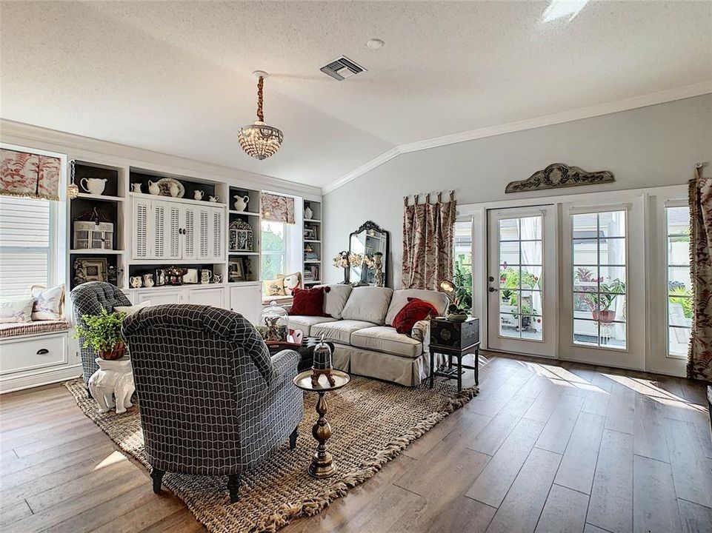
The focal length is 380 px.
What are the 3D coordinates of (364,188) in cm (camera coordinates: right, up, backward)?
(13, 128, -630)

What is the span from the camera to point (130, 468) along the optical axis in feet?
7.48

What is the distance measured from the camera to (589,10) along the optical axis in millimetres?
2596

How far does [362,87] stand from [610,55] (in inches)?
83.1

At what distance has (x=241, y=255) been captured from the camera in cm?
573

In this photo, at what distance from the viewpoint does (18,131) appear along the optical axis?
3.61 metres

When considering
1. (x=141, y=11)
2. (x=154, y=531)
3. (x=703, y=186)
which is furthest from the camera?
(x=703, y=186)

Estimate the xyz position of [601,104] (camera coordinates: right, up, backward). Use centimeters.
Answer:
(266, 176, -416)

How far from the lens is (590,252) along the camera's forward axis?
14.4ft

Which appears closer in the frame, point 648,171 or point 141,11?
point 141,11

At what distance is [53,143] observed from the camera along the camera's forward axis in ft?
12.7

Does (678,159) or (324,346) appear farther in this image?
(678,159)

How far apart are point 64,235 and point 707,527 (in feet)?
17.7

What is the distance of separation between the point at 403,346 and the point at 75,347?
3372 millimetres

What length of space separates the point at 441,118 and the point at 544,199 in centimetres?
157

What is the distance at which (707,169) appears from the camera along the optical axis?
375cm

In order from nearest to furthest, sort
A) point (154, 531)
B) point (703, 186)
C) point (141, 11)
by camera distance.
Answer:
point (154, 531), point (141, 11), point (703, 186)

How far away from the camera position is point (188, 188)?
5.42m

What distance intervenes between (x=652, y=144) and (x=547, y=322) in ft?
7.20

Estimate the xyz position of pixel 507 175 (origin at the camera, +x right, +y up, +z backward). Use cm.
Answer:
(192, 116, -488)

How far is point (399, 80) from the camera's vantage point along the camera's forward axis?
11.7 feet

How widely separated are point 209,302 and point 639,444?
4.80m

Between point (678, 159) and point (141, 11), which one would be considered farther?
point (678, 159)
